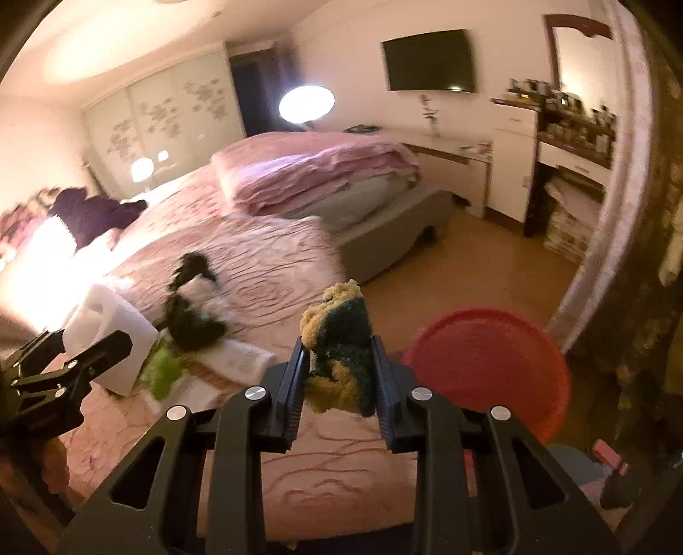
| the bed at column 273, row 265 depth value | 36.9 centimetres. |
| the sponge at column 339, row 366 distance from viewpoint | 9.6 centimetres. |
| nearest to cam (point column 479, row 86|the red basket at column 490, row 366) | The red basket at column 490, row 366. |
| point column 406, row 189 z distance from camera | 123.2 centimetres. |
